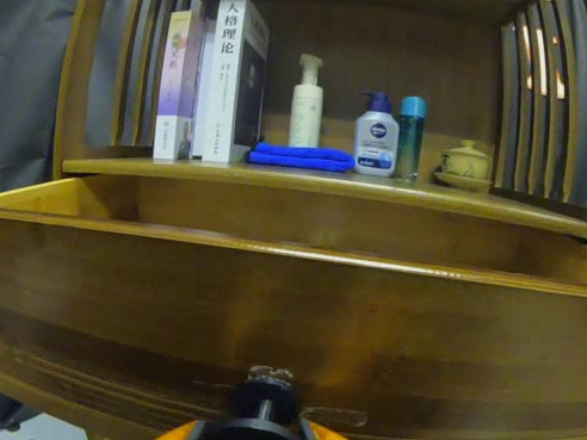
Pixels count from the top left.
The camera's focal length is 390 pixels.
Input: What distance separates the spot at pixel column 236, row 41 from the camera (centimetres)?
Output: 43.8 cm
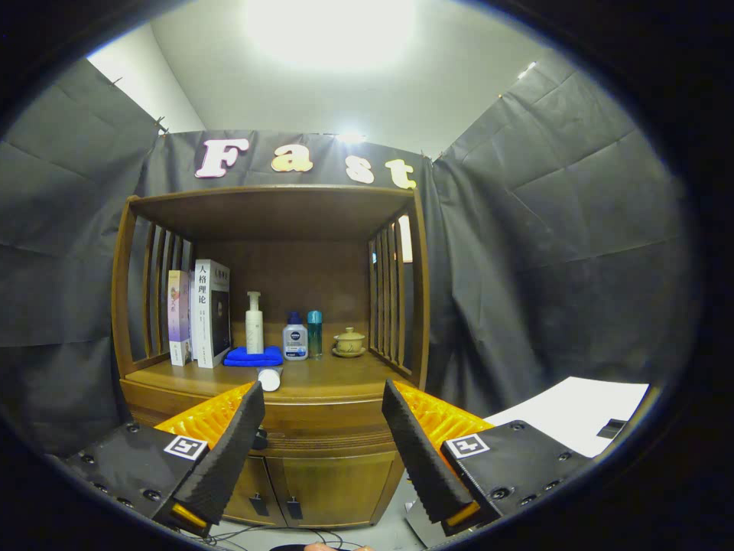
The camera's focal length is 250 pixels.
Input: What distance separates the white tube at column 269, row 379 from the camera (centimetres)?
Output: 34.0 cm
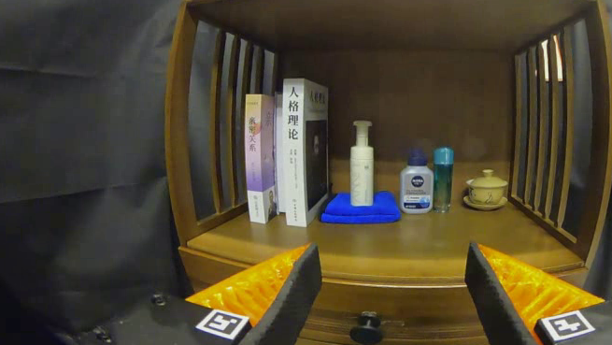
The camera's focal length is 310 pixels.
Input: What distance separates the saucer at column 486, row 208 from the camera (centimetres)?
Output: 48.6 cm
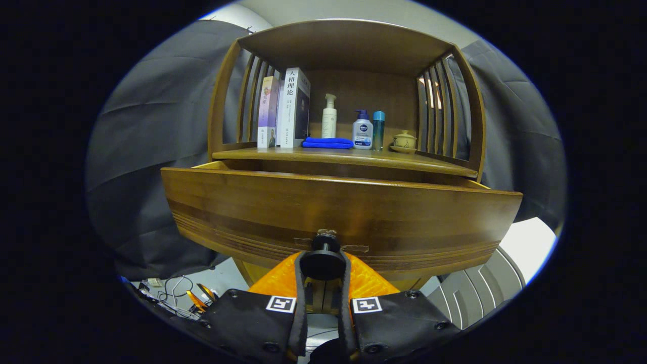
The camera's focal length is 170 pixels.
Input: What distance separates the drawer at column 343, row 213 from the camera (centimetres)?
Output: 14.0 cm
